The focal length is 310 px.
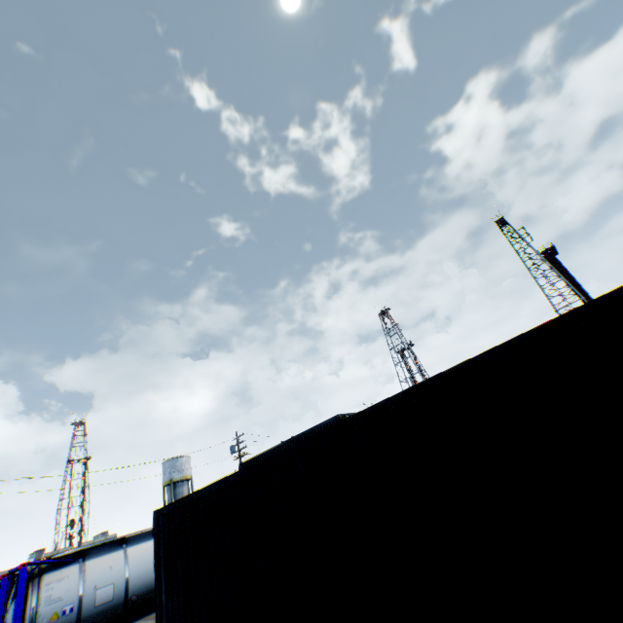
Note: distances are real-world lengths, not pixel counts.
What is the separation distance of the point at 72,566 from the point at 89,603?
1.43 m

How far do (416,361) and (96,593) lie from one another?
69487 millimetres

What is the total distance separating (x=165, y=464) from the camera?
47812 millimetres

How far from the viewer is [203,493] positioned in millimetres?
6551

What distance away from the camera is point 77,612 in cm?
1119

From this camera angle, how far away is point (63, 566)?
11.7 meters

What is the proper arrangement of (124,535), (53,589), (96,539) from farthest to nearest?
(96,539) > (124,535) > (53,589)

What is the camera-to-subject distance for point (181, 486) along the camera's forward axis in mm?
46844

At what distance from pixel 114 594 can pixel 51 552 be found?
3209 inches

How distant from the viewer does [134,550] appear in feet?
43.3

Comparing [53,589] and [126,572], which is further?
[126,572]

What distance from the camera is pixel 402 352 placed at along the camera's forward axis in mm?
76750

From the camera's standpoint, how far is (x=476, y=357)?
3.31 m

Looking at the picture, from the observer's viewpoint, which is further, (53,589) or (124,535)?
(124,535)

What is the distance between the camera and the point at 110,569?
12312 millimetres

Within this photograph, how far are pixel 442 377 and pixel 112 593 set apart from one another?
16058 mm

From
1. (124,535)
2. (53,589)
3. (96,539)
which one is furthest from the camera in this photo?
(96,539)

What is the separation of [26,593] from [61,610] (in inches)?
52.4

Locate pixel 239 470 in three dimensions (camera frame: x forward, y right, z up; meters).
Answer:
(5.82, -1.34, -2.97)

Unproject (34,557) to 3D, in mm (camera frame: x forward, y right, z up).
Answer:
(65688, -58400, -51832)

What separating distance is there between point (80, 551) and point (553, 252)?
225 ft

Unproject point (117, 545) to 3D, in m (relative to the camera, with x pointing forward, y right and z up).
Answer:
(13.09, -8.16, -9.83)
